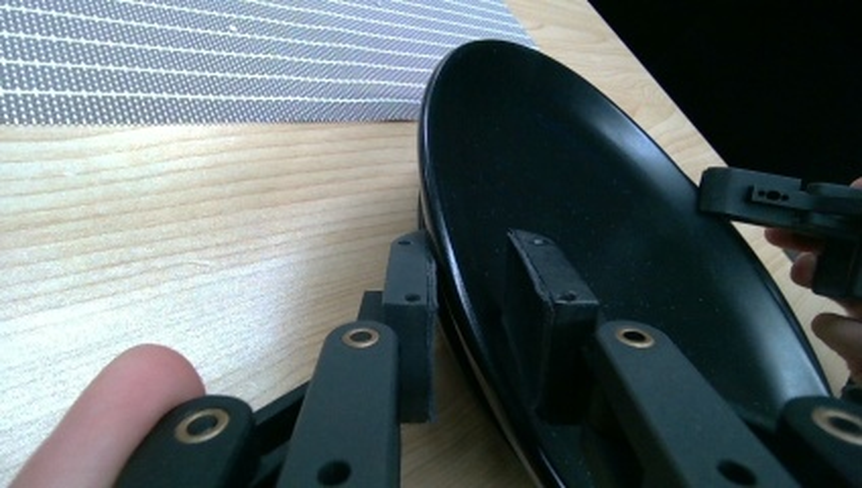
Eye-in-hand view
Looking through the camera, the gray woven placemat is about 145mm away.
